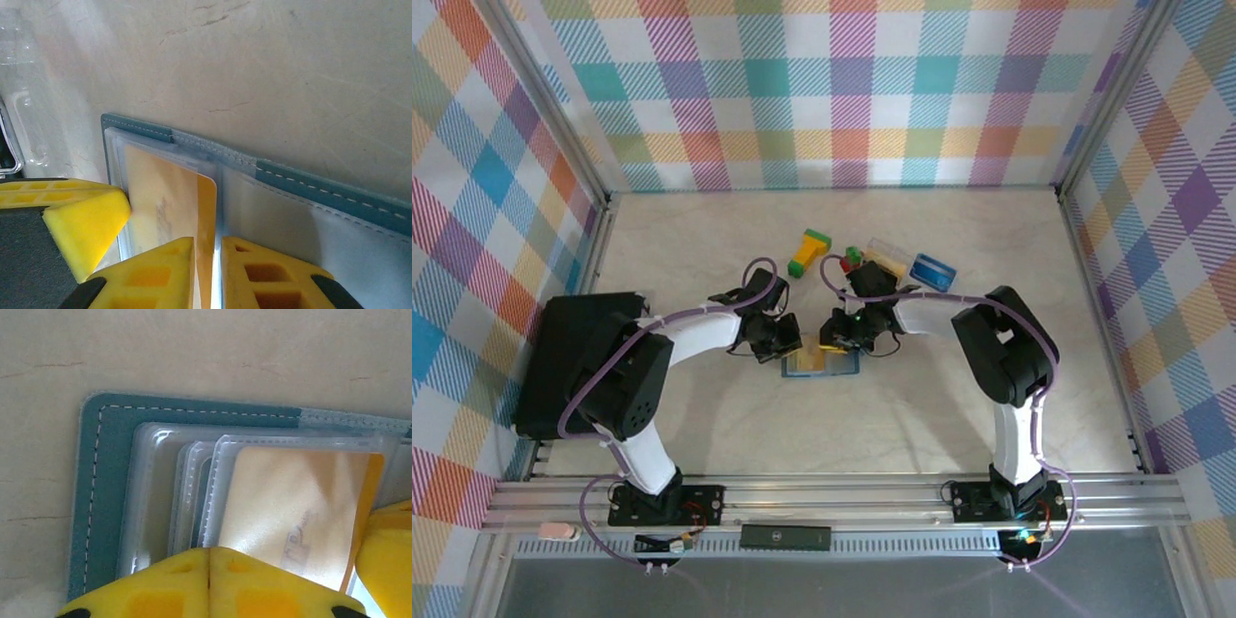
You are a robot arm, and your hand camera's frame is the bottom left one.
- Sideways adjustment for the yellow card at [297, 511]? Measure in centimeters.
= 2.4 right
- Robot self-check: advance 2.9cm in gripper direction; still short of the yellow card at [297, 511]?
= no
